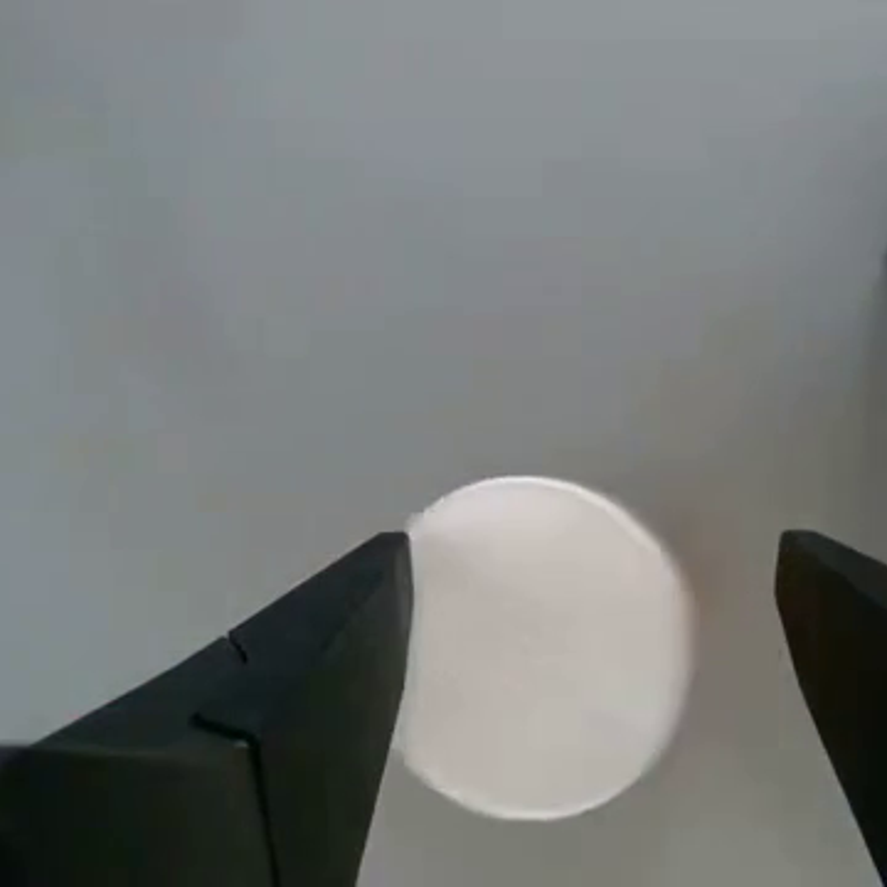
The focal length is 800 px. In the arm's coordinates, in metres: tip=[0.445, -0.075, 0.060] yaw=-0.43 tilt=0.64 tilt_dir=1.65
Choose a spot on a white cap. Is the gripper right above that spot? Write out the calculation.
White cap: pixel (543, 646)
Going straight down, the gripper lands at: (615, 576)
Gap right in the picture ≈ -0.010 m
Gap up in the picture ≈ -0.010 m
Picture right, in the arm's axes = (cos(yaw), sin(yaw)) = (cos(-0.43), sin(-0.43)) = (0.909, -0.417)
Picture up, in the arm's axes = (-sin(yaw), cos(yaw)) = (0.417, 0.909)
Move = gap right × picture right + gap up × picture up = -0.010 × (0.909, -0.417) + (-0.010) × (0.417, 0.909) = (-0.013, -0.005) m
Target = tip + move = (0.445, -0.075) + (-0.013, -0.005) = (0.432, -0.080) m
Distance to move = √((-0.013)² + (-0.005)²) = 0.014 m
Lined up (within 0.02 m)? 0.014 < 0.02, so yes
